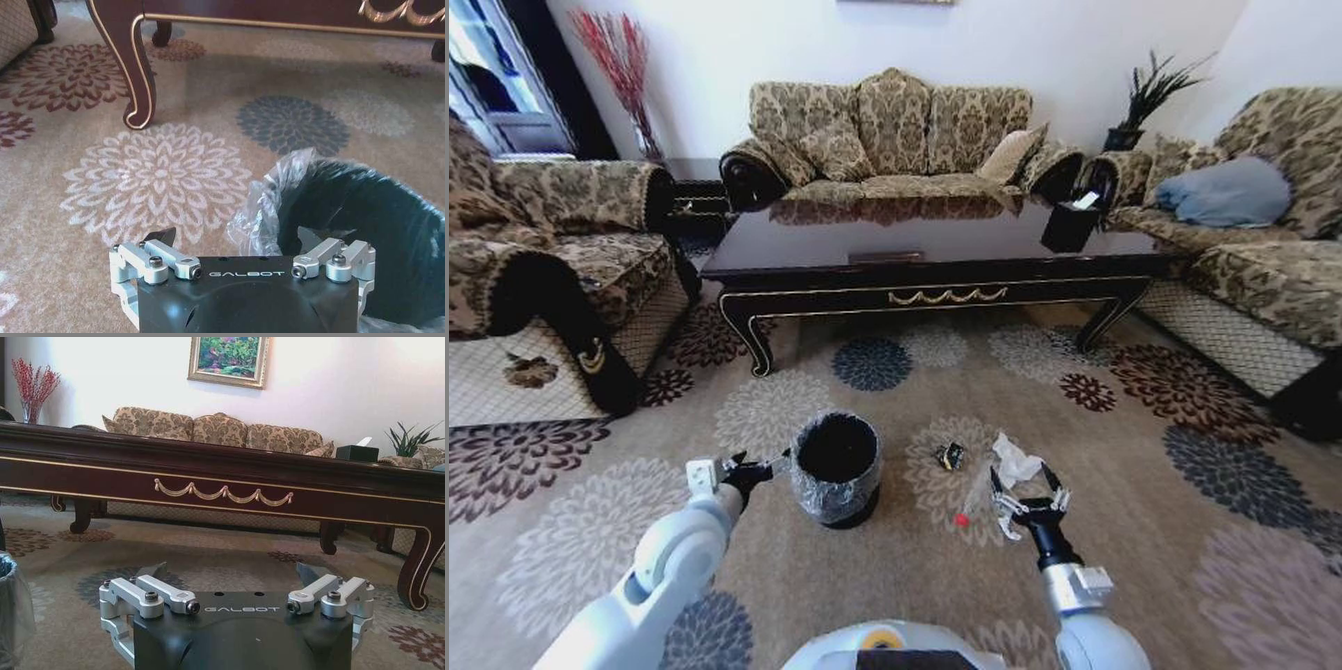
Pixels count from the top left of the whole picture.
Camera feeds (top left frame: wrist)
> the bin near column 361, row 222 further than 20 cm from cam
yes
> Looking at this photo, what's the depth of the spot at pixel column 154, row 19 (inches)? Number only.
24.2
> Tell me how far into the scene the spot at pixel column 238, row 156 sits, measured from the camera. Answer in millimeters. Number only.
760
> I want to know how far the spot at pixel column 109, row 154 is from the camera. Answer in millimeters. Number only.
718
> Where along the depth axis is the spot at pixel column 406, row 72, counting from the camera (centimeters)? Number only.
132.9
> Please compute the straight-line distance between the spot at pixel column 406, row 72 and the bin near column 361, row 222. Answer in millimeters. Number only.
1297
